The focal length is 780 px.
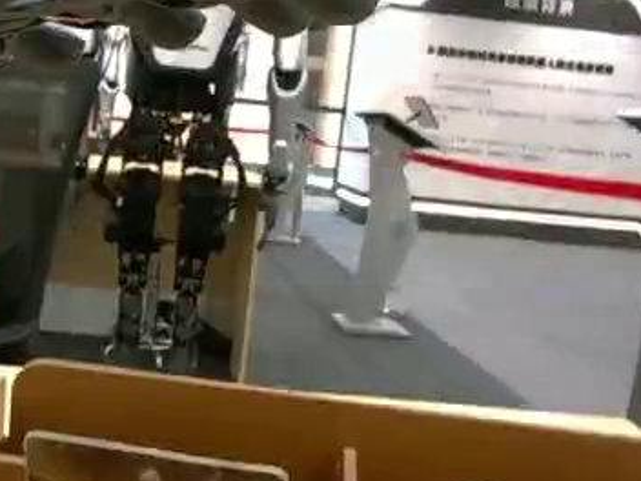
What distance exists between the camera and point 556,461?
251 millimetres

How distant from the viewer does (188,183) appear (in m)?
2.202

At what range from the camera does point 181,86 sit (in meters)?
2.117

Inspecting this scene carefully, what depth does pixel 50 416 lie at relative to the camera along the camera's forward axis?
23.8cm

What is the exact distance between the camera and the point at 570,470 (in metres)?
0.252
